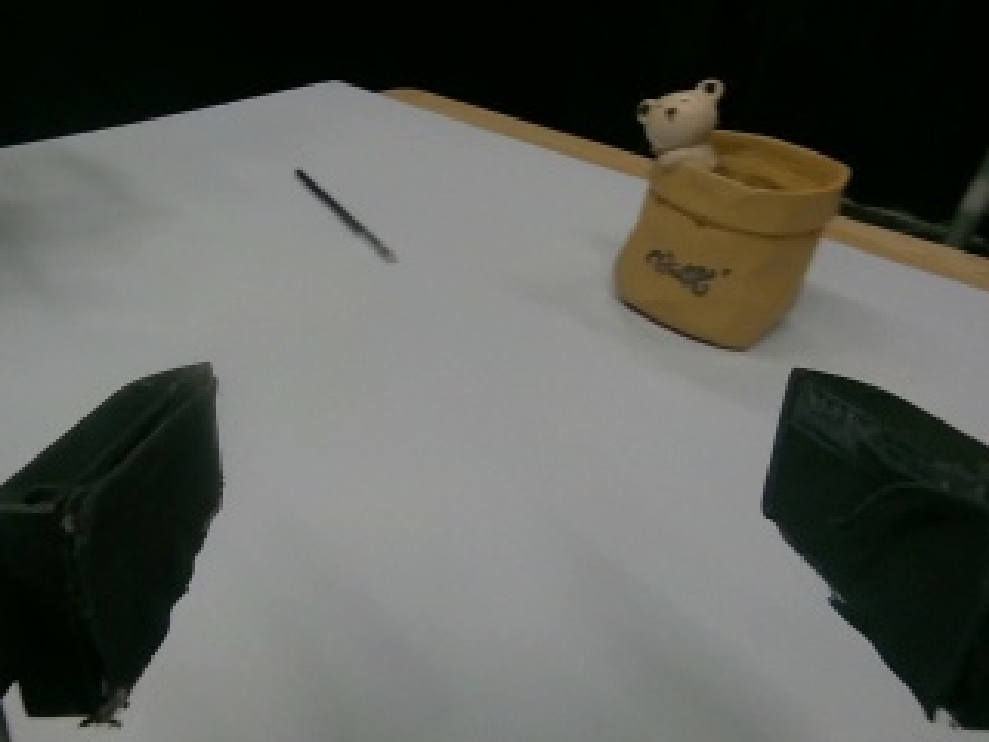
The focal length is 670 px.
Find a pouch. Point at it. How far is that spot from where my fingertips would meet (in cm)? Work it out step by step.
Where the fingertips would meet: at (478, 409), depth ≈ 11.2 cm
Pouch: at (724, 239), depth ≈ 28.0 cm
Forward = object depth - fingertip depth = 28.0 - 11.2 = 16.8 cm
Right of the fingertips ≈ 11.6 cm
Down from the fingertips ≈ -6.1 cm
Total distance = √(forward² + right² + down²) = √(16.8² + 11.6² + (-6.1)²) = 21.3 cm
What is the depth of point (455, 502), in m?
0.23
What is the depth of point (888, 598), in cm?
7.1
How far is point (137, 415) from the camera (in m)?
0.08
